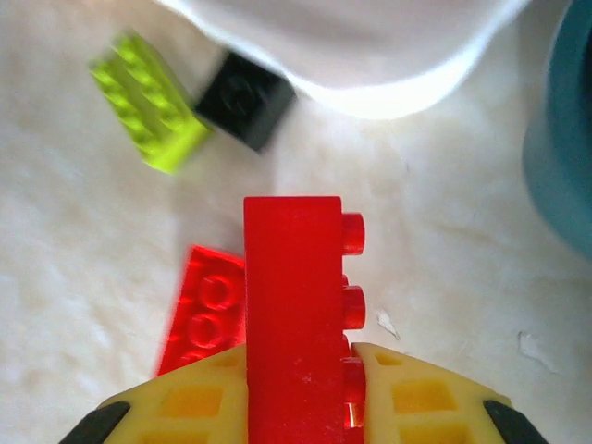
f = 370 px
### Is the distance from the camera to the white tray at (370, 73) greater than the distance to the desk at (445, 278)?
no

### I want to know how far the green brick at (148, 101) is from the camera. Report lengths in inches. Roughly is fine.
7

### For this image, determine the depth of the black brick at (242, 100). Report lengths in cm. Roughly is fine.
15

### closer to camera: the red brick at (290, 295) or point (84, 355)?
red brick at (290, 295)

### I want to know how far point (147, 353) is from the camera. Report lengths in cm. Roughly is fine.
18

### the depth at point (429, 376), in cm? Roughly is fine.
7

